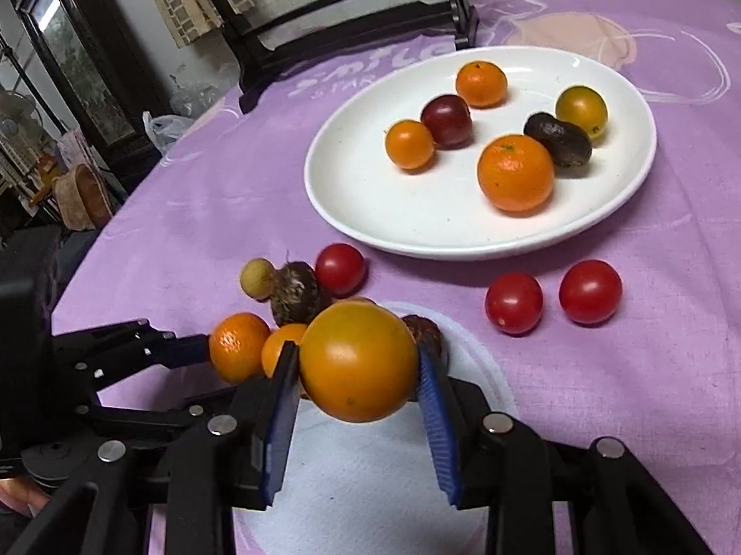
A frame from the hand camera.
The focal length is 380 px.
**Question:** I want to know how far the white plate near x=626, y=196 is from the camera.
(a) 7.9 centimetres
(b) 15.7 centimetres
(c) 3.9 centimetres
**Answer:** b

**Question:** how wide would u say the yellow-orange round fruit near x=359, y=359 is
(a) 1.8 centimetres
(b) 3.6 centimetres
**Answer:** b

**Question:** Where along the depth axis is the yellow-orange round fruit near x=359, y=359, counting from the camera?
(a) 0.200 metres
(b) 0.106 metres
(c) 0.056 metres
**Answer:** b

